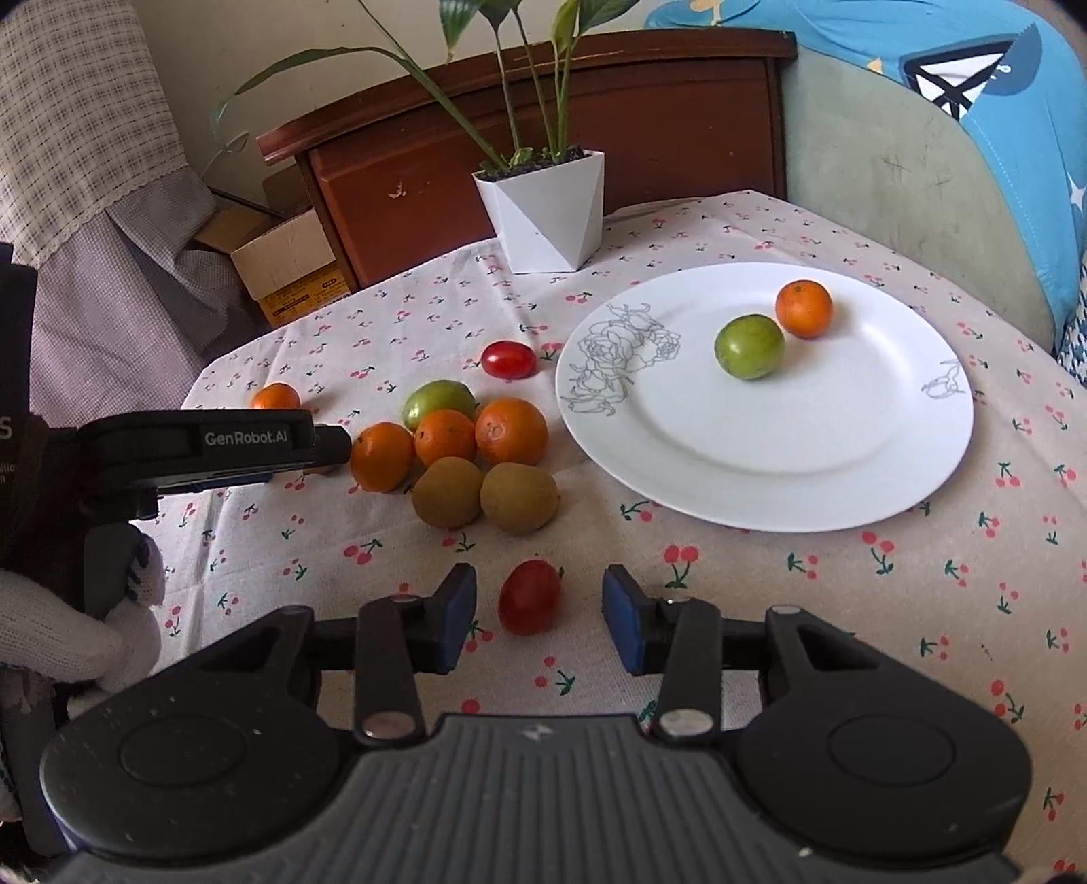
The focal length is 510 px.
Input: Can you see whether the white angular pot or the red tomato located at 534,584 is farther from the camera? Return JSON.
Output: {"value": "white angular pot"}
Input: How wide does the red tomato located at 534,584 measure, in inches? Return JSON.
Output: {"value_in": 0.8}
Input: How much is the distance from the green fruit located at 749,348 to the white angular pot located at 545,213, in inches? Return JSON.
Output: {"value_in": 7.7}
